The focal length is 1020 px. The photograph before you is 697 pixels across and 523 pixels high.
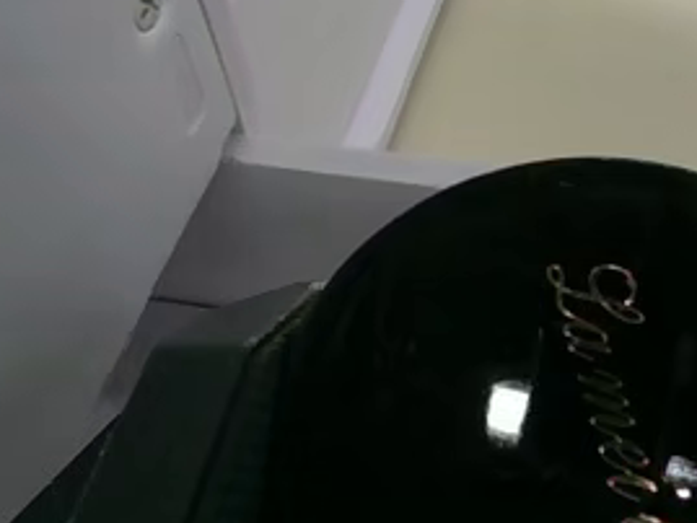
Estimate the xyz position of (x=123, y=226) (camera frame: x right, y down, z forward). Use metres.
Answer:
(-0.023, -0.004, 0.109)

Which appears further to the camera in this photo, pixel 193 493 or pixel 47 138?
pixel 47 138

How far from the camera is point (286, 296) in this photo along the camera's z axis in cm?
8.9

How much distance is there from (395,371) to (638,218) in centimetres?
2.3

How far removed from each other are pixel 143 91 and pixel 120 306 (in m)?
0.022

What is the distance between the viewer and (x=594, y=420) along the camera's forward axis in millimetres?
70

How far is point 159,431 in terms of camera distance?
71mm

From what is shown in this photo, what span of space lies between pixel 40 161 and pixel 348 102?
0.323 ft

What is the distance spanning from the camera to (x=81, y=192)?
100 mm

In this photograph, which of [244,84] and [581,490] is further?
[244,84]

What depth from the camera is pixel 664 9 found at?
0.217m

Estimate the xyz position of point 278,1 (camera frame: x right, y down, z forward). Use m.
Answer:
(-0.010, -0.038, 0.151)

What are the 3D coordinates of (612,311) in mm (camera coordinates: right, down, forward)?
(20, 4, 74)

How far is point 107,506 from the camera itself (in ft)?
0.218

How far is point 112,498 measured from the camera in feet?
0.219

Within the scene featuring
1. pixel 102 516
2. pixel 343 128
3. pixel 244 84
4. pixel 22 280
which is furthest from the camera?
pixel 343 128

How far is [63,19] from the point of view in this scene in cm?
9.4

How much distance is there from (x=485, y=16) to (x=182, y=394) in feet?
0.550

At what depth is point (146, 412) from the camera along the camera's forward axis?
0.241 feet

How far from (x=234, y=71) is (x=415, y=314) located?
0.203 feet

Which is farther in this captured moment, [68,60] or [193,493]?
[68,60]

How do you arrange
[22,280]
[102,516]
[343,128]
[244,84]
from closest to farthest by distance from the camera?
[102,516] < [22,280] < [244,84] < [343,128]

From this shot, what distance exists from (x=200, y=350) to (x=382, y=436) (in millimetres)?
16
